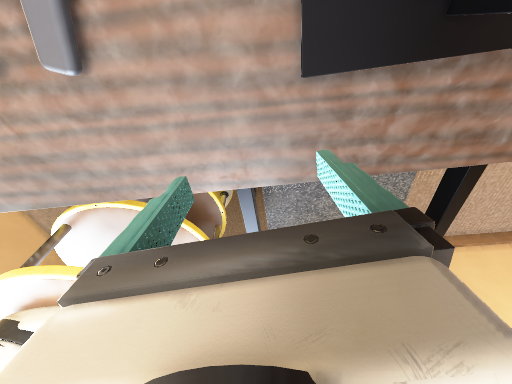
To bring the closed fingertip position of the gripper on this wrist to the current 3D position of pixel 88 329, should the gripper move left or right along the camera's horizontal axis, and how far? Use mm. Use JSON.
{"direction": "left", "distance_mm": 39}

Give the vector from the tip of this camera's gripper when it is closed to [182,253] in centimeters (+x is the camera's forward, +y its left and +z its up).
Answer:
(-11.1, 2.2, -3.5)

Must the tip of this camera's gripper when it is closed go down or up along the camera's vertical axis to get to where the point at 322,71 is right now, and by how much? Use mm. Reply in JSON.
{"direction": "up", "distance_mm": 171}

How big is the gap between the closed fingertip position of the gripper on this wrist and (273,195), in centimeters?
56.9

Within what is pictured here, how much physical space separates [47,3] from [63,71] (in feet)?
0.257

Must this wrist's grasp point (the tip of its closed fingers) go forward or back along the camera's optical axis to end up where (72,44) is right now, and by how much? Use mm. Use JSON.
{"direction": "forward", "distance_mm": 118}

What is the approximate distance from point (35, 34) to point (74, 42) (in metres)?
0.041

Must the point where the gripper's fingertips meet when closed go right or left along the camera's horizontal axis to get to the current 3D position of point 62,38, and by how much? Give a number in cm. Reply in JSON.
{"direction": "left", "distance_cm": 26.0}

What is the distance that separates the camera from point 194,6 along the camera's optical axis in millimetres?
291

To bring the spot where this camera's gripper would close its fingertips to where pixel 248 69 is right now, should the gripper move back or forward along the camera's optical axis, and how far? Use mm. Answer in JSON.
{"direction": "forward", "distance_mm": 151}

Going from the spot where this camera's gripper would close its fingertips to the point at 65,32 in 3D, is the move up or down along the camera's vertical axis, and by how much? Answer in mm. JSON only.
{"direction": "up", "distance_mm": 202}

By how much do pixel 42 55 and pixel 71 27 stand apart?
5.8 centimetres

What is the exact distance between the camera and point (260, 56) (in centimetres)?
32.5

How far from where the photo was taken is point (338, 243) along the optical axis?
64mm

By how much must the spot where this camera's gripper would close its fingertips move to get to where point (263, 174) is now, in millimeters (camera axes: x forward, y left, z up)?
(272, -19, 24)

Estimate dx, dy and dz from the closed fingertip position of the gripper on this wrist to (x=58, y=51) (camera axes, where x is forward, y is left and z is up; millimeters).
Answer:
(113, 272, 182)

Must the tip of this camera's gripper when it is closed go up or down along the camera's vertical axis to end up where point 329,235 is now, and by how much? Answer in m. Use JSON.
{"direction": "down", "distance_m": 0.027}

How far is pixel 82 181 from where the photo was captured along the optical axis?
18.63 inches

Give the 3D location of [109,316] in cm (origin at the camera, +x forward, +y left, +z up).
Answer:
(5.6, 3.8, -3.2)

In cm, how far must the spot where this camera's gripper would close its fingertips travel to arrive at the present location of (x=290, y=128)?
24.3
